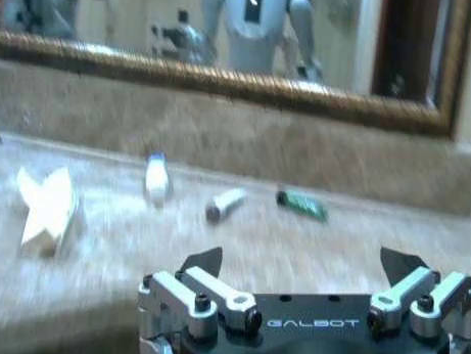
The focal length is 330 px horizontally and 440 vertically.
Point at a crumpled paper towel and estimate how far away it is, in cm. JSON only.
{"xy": [49, 212], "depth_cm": 44.3}
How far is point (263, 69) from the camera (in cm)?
142.2
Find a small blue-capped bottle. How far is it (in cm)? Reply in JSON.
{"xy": [156, 178], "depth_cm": 58.3}
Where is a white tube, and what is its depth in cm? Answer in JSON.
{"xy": [225, 204], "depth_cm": 58.4}
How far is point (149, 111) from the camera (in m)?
0.738
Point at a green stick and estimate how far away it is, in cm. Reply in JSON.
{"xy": [302, 205], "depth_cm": 64.4}
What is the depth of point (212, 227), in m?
0.540
